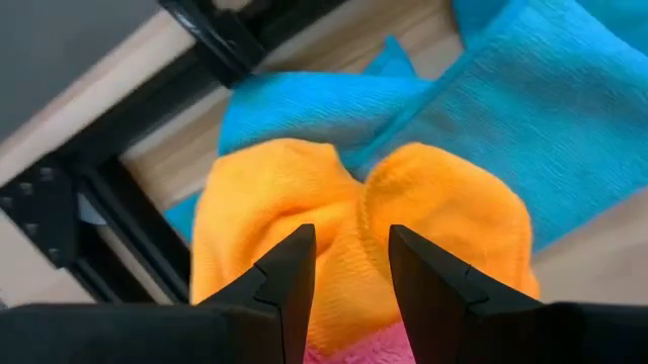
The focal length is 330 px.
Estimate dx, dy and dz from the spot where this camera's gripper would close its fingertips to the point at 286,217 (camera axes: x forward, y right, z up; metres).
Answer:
(0.029, -0.027, 0.005)

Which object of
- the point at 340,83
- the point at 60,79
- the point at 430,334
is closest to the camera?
the point at 430,334

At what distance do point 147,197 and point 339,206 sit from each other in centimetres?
14.6

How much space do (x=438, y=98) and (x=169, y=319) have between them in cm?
13.3

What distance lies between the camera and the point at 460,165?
13.2 cm

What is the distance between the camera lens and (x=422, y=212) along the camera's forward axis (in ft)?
0.43

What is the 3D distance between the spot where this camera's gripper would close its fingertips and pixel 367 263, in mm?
20

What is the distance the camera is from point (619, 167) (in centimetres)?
13.4

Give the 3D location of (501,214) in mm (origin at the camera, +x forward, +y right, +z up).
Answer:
(140, 75, -13)

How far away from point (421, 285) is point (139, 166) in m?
0.20

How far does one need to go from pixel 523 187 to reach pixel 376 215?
73 mm

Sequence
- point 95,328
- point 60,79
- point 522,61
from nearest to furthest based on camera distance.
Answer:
point 95,328
point 522,61
point 60,79

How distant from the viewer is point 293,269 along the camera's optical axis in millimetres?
72

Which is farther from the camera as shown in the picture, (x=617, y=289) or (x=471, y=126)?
(x=617, y=289)

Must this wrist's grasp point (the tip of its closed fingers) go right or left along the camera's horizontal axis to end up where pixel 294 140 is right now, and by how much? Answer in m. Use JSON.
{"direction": "left", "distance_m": 0.024}

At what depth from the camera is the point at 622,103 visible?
121mm

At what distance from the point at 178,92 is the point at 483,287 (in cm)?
16.9

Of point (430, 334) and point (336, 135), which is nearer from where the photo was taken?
point (430, 334)

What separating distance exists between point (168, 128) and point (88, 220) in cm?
8.7

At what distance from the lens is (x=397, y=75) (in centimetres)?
15.2

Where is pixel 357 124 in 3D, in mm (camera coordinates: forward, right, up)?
(153, 15, 28)

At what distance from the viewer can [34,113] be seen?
20.1 centimetres

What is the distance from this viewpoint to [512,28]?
11.8 centimetres

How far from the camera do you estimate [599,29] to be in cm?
11.3

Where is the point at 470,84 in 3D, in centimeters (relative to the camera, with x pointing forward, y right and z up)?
(13.3, 5.9, 4.1)

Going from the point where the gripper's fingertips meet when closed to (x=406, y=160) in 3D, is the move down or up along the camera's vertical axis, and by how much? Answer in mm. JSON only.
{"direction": "up", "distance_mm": 29}
